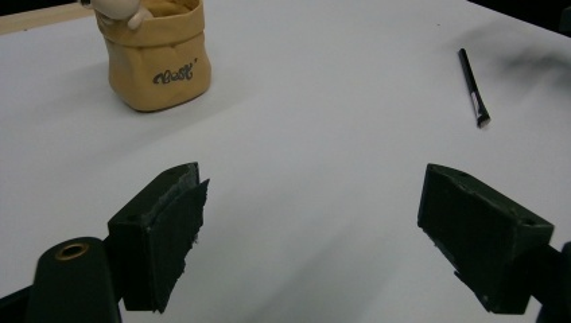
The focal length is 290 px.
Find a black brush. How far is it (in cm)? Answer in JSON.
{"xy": [473, 86], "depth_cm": 32.3}
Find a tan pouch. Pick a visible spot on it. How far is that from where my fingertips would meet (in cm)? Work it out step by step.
Where the fingertips would meet: at (312, 178), depth: about 11.2 cm
Tan pouch: at (155, 63), depth: about 22.0 cm
Ahead = object depth - fingertip depth = 22.0 - 11.2 = 10.8 cm
Right of the fingertips: about -10.8 cm
Down from the fingertips: about -8.0 cm
Distance = sqrt(ahead^2 + right^2 + down^2) = sqrt(10.8^2 + (-10.8)^2 + (-8.0)^2) = 17.2 cm
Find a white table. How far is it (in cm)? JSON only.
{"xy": [323, 120], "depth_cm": 26.8}
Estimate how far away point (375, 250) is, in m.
0.190
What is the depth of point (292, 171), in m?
0.225
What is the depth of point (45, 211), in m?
0.183
